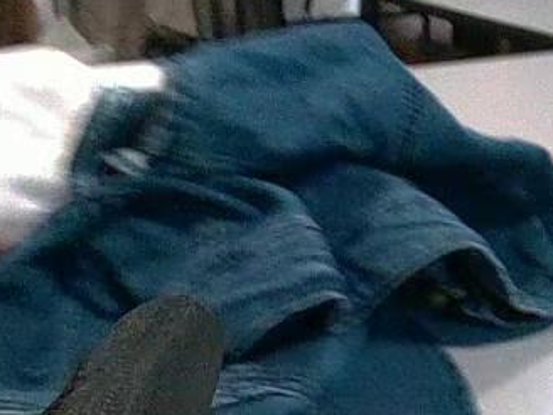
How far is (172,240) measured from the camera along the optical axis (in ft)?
0.907

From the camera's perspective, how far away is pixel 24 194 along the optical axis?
30.5cm

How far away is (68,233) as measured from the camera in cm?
27.9

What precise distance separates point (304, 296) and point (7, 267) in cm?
11.6

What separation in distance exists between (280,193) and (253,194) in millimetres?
11

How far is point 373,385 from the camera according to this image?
288 millimetres

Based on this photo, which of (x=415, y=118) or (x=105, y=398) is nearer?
(x=105, y=398)

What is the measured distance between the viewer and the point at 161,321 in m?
0.088

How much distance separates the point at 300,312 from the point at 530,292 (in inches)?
5.71

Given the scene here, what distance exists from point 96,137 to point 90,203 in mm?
30

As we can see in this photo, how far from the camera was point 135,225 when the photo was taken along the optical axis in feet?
0.924

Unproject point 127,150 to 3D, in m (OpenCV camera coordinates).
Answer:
(-0.060, -0.022, 0.287)

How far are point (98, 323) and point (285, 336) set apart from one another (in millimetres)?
77

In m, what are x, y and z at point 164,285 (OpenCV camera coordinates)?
(-0.043, 0.031, 0.269)

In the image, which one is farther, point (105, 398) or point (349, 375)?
point (349, 375)

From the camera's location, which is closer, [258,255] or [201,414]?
[201,414]

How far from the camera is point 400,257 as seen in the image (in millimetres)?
286

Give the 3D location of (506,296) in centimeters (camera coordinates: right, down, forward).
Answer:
(10.7, 4.1, 30.5)

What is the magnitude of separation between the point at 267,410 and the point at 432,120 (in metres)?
0.162

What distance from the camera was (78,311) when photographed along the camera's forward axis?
0.280 metres

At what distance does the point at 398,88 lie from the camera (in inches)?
12.80
